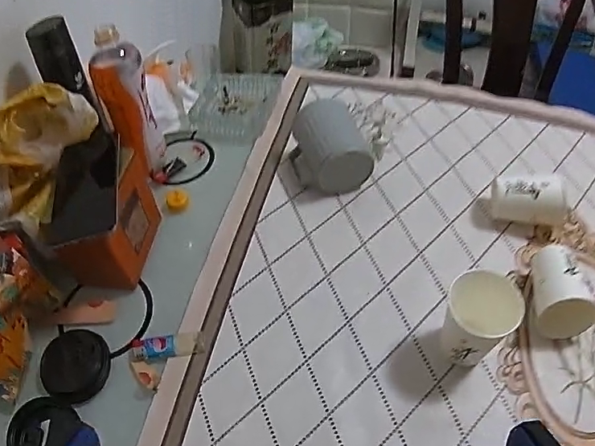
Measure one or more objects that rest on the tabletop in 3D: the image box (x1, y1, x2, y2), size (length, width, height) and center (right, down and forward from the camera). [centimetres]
- white paper cup: [441, 269, 525, 366]; [7.3, 6.6, 8.9]; [17.7, 10.0, 45.9] cm
- white paper cup: [486, 174, 568, 225]; [9.6, 4.4, 6.6]; [28.6, -2.4, 57.4] cm
- gray cup: [292, 99, 375, 194]; [10.1, 7.8, 8.3]; [3.9, -9.1, 63.6] cm

